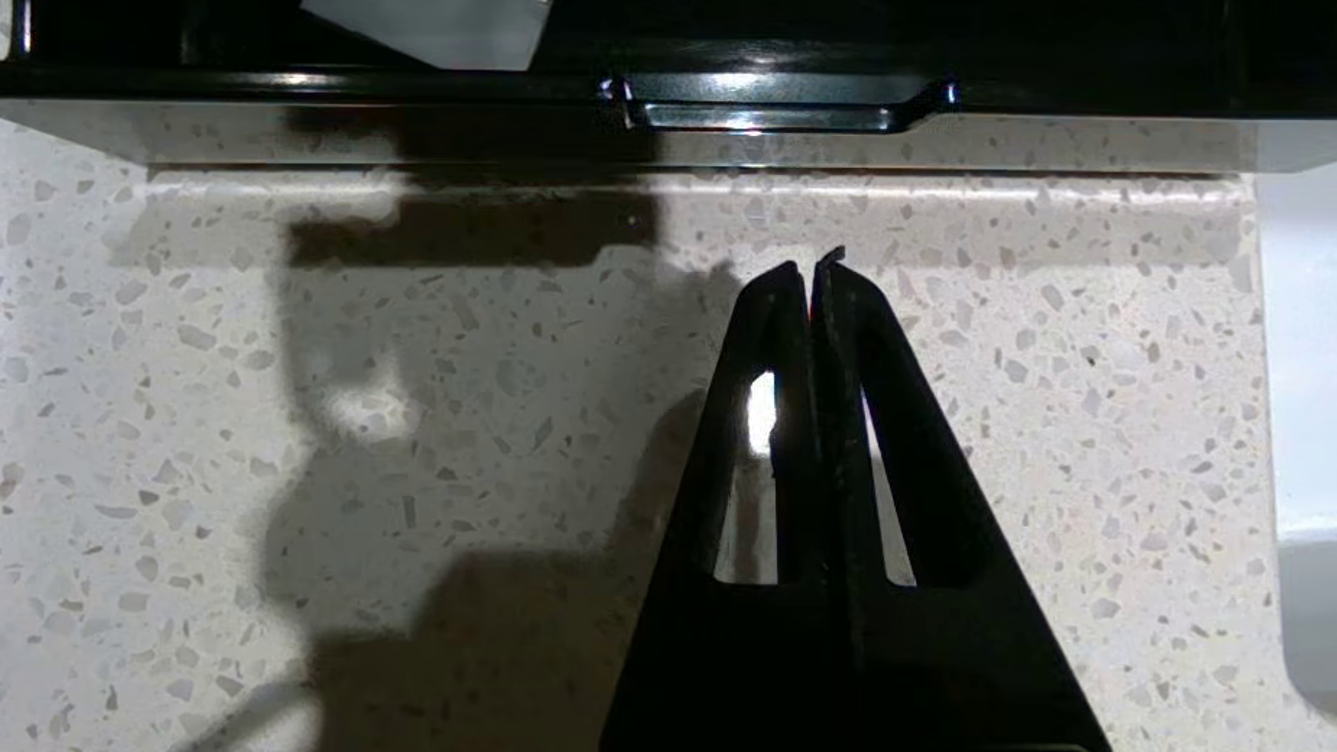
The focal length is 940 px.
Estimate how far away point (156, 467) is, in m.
0.17
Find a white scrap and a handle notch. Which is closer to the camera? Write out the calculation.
White scrap: at (433, 12), depth ≈ 16.3 cm
Handle notch: at (780, 114), depth ≈ 13.8 cm
Depths: 13.8 < 16.3
Closer: handle notch
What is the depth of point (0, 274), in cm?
17.0
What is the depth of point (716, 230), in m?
0.18
